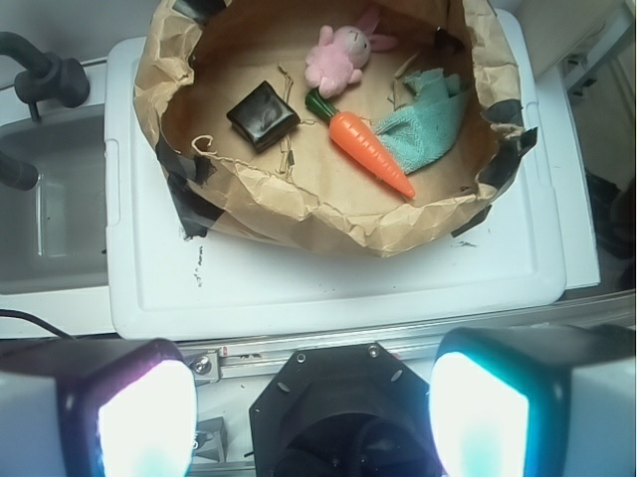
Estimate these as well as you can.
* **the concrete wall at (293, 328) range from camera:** can't see any concrete wall
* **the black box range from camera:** 28 cm
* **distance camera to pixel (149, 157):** 30 cm
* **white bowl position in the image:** not in the image
